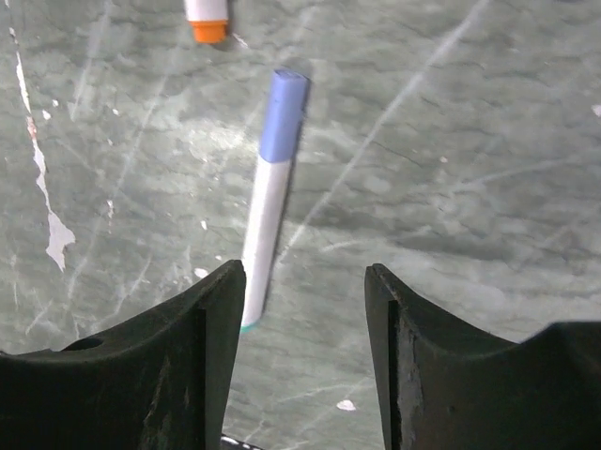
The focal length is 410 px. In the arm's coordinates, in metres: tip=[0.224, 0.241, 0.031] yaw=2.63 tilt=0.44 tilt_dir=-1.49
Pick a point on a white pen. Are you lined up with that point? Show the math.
White pen: pixel (267, 211)
Going straight down, the gripper lands at: (322, 238)
Offset right in the image ≈ -0.022 m
Offset up in the image ≈ 0.011 m
Image right, in the arm's axes = (cos(yaw), sin(yaw)) = (cos(2.63), sin(2.63)) = (-0.872, 0.490)
Image up, in the arm's axes = (-sin(yaw), cos(yaw)) = (-0.490, -0.872)
Move = offset right · image right + offset up · image up = -0.022 · (-0.872, 0.490) + 0.011 · (-0.490, -0.872) = (0.014, -0.020) m
Target = tip + move = (0.224, 0.241) + (0.014, -0.020) = (0.238, 0.221) m
Length of the move = √(0.014² + (-0.020)²) = 0.024 m
Lined up (within 0.02 m)? 0.024 ≥ 0.02, so no
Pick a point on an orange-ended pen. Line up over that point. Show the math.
Orange-ended pen: pixel (208, 22)
Going straight down, the gripper lands at: (322, 238)
Offset right in the image ≈ -0.034 m
Offset up in the image ≈ 0.082 m
Image right, in the arm's axes = (cos(yaw), sin(yaw)) = (cos(2.63), sin(2.63)) = (-0.872, 0.490)
Image up, in the arm's axes = (-sin(yaw), cos(yaw)) = (-0.490, -0.872)
Move = offset right · image right + offset up · image up = -0.034 · (-0.872, 0.490) + 0.082 · (-0.490, -0.872) = (-0.011, -0.088) m
Target = tip + move = (0.224, 0.241) + (-0.011, -0.088) = (0.213, 0.153) m
Length of the move = √((-0.011)² + (-0.088)²) = 0.089 m
Lined up before moving (within 0.02 m)? 0.089 ≥ 0.02, so no
